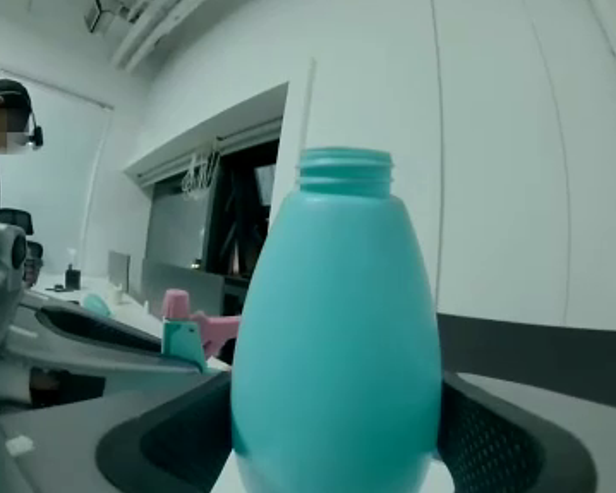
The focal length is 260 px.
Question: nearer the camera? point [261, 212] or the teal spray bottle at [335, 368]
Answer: the teal spray bottle at [335, 368]

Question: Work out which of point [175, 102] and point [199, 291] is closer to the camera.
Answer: point [199, 291]

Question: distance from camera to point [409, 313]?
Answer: about 6.2 centimetres

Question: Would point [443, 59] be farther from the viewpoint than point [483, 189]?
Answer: yes

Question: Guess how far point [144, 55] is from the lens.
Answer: about 294.6 centimetres

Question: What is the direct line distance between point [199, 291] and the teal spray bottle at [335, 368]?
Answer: about 92.1 centimetres

